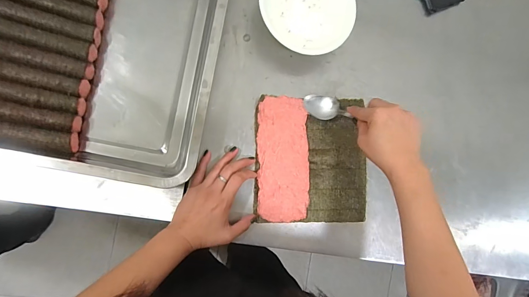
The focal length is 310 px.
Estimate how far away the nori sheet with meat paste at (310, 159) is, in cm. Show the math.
Opposite edges: (297, 97), (297, 222)
Actual size ≈ 19.9 cm
Apparent size = 222 − 97 = 125 px
Depth = focal length × actual size / apparent size = 310 × 19.9 / 125 = 49.4 cm
